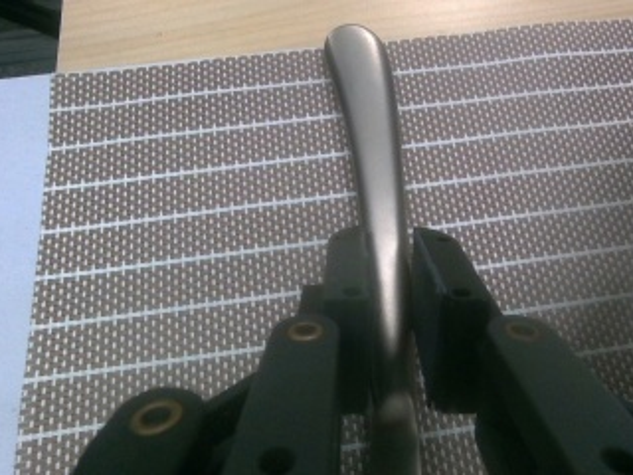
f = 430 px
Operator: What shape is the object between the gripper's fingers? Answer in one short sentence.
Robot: It is long and narrow with a rounded end.
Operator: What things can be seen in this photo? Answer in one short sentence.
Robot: There is a grey metal utensil, a woven striped placemat, a pale wooden surface and the dark fingers of a gripper.
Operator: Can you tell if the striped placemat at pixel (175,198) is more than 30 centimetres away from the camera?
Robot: No
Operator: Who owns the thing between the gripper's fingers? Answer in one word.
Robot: Unknown
